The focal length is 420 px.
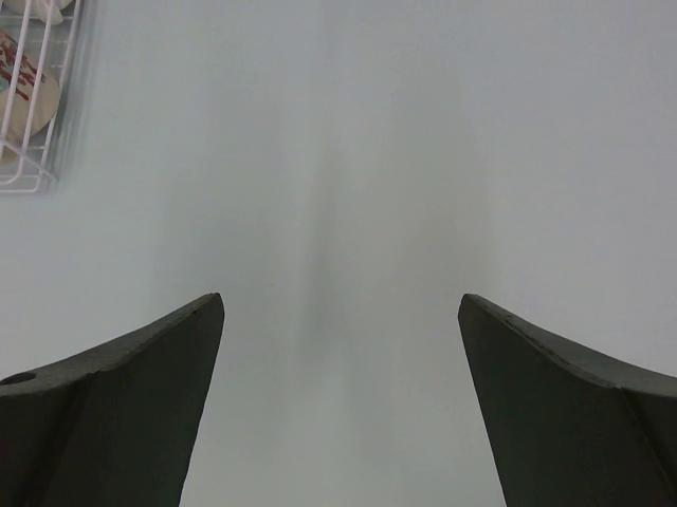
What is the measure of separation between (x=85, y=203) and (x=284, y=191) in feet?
0.61

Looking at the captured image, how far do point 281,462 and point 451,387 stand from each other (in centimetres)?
14.7

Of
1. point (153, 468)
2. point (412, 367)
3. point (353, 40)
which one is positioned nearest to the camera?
point (153, 468)

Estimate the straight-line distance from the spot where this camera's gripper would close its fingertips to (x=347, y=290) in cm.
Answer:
20.5

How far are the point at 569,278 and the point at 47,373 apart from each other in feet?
1.20

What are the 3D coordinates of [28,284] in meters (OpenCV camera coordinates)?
(-0.283, 0.026, 0.366)

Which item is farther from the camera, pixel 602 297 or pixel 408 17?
pixel 408 17

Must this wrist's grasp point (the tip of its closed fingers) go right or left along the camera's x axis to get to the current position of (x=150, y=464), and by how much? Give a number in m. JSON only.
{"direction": "left", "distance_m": 0.044}

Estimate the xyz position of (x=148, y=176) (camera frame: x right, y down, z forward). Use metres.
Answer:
(-0.183, -0.075, 0.386)

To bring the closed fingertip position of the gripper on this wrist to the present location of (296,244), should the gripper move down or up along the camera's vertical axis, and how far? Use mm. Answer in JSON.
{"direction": "up", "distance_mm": 27}

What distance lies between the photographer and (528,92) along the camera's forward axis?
1.280 feet

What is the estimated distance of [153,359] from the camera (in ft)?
0.32

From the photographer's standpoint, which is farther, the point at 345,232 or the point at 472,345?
the point at 345,232

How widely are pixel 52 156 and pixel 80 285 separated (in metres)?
0.14

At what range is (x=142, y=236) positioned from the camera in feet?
1.22

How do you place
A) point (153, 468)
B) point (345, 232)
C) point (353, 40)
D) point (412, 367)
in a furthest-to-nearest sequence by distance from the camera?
point (353, 40) > point (345, 232) > point (412, 367) > point (153, 468)

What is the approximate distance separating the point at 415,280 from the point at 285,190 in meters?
0.14

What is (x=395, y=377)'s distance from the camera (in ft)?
1.10

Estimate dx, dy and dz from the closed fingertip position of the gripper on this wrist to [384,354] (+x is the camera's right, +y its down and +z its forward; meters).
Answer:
(0.035, 0.064, 0.191)

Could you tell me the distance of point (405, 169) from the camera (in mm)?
377

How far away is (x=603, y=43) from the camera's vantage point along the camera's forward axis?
1.308ft

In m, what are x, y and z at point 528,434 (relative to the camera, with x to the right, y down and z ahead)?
(0.043, 0.042, 0.096)

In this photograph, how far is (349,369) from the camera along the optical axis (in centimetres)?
33.9

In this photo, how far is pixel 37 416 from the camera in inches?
2.41

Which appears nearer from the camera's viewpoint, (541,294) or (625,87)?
(541,294)

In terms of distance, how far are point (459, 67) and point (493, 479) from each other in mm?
366

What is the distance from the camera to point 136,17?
42.9 cm
